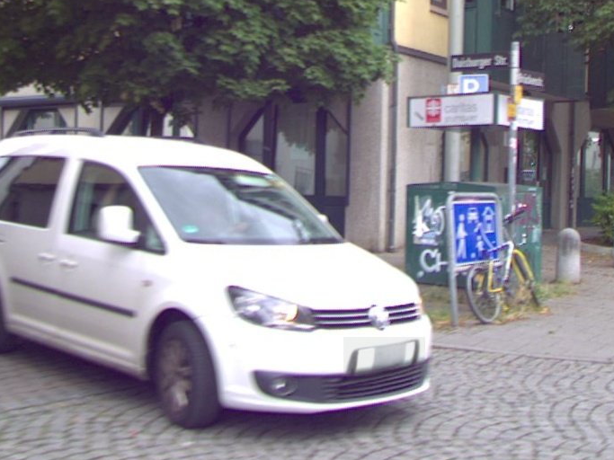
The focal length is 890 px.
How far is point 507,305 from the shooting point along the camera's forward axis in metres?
9.84

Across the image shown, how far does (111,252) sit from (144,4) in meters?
5.20

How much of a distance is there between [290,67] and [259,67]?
47cm

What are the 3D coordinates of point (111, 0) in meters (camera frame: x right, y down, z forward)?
(-2.44, -2.75, 10.87)

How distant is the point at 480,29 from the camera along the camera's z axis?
56.5 feet

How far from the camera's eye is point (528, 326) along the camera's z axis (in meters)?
9.24

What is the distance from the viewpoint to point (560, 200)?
2253 cm

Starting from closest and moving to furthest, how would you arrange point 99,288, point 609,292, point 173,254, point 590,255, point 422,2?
1. point 173,254
2. point 99,288
3. point 609,292
4. point 590,255
5. point 422,2

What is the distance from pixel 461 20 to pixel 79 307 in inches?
437

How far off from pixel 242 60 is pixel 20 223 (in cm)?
512

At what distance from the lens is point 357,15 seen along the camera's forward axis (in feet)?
40.7

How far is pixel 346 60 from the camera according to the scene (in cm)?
1220

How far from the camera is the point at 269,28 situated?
37.0 feet

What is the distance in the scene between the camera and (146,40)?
10.7 metres

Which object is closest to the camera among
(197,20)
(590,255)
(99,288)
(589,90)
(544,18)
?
(99,288)

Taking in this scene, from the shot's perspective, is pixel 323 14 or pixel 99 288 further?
pixel 323 14

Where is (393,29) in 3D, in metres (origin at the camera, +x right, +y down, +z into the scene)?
(1.48, -3.36, 15.42)

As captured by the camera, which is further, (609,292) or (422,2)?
(422,2)

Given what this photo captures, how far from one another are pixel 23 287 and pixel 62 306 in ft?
1.99

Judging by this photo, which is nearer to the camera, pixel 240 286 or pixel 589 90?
pixel 240 286

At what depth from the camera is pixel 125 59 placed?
1120 centimetres

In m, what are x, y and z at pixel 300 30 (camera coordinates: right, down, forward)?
(-0.10, -2.63, 12.13)

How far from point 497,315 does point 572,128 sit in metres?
14.3
